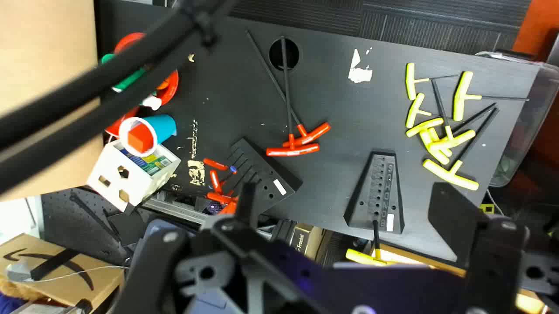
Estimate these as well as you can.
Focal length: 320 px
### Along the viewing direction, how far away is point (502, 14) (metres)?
1.305 m

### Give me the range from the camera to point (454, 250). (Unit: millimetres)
137 mm

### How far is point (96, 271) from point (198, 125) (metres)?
0.686 m

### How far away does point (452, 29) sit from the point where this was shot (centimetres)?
136.0 cm

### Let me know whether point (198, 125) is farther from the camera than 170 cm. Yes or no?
No

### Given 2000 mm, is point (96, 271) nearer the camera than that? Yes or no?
Yes

